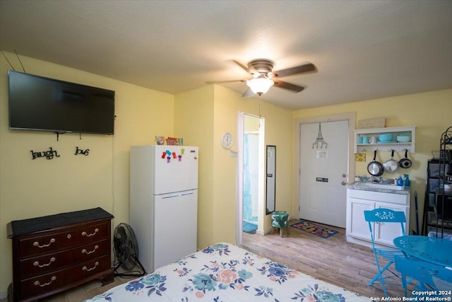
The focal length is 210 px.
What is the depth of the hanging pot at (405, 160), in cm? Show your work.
Edges: (405, 149), (405, 168)
Real size ≈ 31.1 cm
Size in pixels = 168 - 149 = 19 px
Distance = focal length * real size / size in pixels = 210 * 31.1 / 19 = 343.7 cm
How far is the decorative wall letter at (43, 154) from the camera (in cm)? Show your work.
Edges: (31, 156), (57, 152)
Real size ≈ 28.9 cm
Size in pixels = sqrt((57 - 31)^2 + (156 - 152)^2) = 26 px
Distance = focal length * real size / size in pixels = 210 * 28.9 / 26 = 233.4 cm
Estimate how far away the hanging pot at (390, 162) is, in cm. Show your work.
Edges: (392, 149), (392, 172)
Real size ≈ 38.2 cm
Size in pixels = 172 - 149 = 23 px
Distance = focal length * real size / size in pixels = 210 * 38.2 / 23 = 348.8 cm
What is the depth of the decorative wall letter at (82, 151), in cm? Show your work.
Edges: (75, 150), (89, 153)
Real size ≈ 17.9 cm
Size in pixels = sqrt((89 - 75)^2 + (153 - 150)^2) = 14 px
Distance = focal length * real size / size in pixels = 210 * 17.9 / 14 = 268.5 cm
